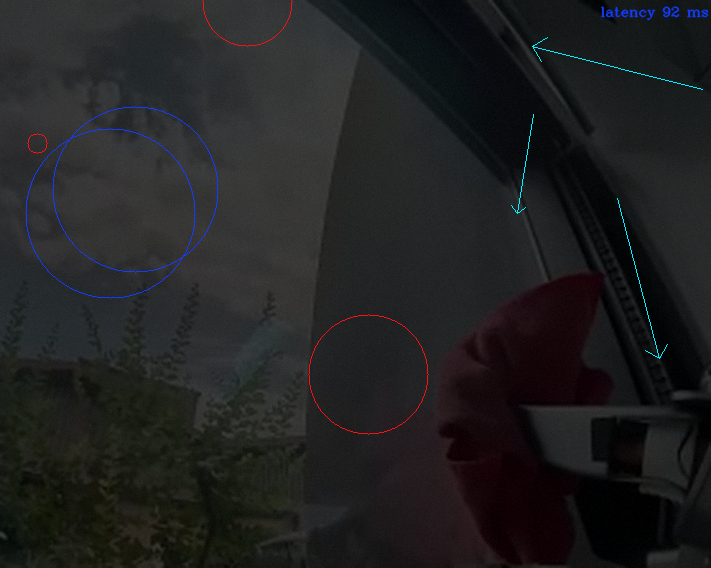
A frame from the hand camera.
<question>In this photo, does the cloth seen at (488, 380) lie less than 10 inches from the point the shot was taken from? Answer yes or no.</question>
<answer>yes</answer>
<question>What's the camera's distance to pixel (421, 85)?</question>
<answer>around 20.8 inches</answer>
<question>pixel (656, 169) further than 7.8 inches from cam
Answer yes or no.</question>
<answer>yes</answer>
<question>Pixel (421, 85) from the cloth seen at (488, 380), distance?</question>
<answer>around 18.8 inches</answer>
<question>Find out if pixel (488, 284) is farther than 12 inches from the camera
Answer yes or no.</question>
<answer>yes</answer>
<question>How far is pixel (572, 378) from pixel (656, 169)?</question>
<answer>around 18.8 inches</answer>
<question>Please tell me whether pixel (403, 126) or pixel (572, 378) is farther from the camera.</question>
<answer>pixel (403, 126)</answer>
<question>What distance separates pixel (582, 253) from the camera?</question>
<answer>around 16.1 inches</answer>
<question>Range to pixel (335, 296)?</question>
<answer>around 46.4 inches</answer>
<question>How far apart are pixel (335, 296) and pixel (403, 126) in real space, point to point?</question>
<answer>around 25.5 inches</answer>
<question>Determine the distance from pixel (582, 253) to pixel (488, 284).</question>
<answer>around 8.1 inches</answer>
